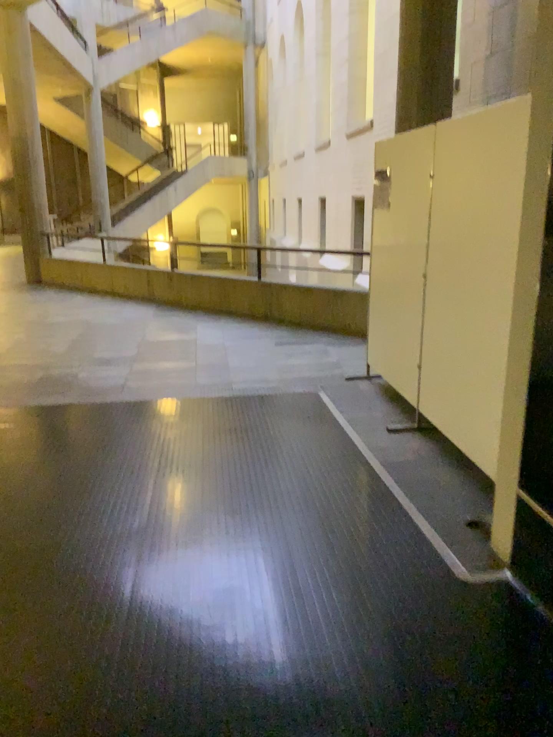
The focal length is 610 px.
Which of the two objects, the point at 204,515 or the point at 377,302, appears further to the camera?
the point at 377,302

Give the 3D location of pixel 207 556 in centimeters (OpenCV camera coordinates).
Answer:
(-27, 77, 241)

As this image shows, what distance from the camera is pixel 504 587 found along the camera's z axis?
7.13ft

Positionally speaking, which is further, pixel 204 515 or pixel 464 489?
pixel 464 489

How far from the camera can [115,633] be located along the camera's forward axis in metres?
1.94

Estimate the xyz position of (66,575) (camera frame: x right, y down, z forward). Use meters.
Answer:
(-0.78, 0.80, 2.28)

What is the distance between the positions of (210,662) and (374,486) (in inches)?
56.9

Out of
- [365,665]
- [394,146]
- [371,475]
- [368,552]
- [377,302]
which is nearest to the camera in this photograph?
[365,665]

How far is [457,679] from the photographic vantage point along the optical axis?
1717 millimetres

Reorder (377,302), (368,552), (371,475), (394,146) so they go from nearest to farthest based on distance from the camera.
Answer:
(368,552)
(371,475)
(394,146)
(377,302)

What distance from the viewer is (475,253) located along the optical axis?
316cm

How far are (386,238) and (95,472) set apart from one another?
2.68 metres

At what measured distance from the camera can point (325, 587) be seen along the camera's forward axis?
2195 millimetres

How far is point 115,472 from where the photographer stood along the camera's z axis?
3242 millimetres

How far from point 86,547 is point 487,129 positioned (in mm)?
2621

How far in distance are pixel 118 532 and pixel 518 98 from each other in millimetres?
2475

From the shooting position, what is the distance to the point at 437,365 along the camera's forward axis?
3730 mm

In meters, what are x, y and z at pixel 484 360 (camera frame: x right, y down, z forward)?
(1.07, 0.00, 3.13)

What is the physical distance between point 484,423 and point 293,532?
4.01 feet

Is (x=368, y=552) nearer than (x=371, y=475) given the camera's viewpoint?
Yes

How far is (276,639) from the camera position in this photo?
6.30 feet

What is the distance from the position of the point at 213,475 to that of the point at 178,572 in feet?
3.11

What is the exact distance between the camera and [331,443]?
3705 mm
